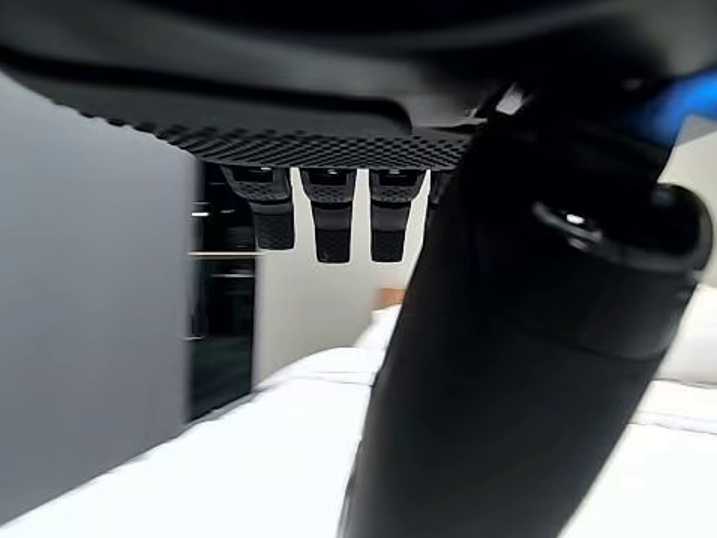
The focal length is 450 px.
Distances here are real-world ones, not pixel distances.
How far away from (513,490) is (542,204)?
0.173 ft

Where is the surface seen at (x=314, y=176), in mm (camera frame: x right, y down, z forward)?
(-14, -30, 145)

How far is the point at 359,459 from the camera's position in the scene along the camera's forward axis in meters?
0.10

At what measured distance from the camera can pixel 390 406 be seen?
8.8 cm

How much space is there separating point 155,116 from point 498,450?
80 millimetres

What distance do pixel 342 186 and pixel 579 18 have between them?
11.2 cm

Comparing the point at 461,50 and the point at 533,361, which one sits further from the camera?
the point at 533,361

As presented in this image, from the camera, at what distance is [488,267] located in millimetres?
69

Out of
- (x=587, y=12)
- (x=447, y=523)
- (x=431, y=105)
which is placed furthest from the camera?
(x=447, y=523)

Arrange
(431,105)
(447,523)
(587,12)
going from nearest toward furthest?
(587,12), (431,105), (447,523)

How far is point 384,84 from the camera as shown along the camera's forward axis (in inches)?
2.31

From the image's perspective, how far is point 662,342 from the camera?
7.3 centimetres

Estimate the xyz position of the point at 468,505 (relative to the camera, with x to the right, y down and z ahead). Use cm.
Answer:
(2.1, 4.4, 8.6)

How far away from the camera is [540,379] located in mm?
72

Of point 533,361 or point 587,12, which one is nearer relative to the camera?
point 587,12

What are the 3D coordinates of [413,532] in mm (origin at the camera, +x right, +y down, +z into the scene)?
(11, 52, 92)

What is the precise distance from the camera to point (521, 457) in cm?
7.9

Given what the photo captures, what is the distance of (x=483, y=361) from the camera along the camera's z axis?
0.07 meters

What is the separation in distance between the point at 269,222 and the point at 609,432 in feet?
0.43

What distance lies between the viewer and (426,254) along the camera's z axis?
8.0cm

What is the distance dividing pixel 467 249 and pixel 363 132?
0.086 feet

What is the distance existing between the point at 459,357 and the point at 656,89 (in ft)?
0.16
